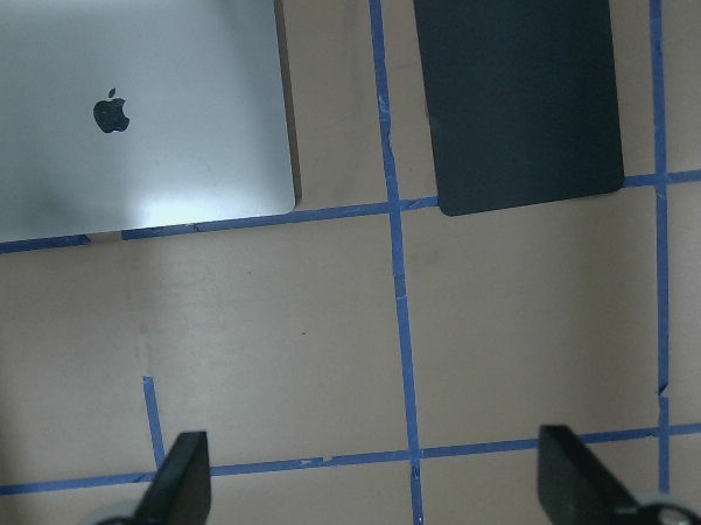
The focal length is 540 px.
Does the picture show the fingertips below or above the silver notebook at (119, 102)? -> The fingertips appear below the silver notebook at (119, 102) in the picture.
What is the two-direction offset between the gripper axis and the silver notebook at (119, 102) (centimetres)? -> To center the silver notebook at (119, 102) on the tool axis, the gripper moves 19.5 centimetres to the left and 14.9 centimetres up.
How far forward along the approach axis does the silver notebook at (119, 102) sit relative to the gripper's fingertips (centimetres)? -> 31.9 centimetres ahead.
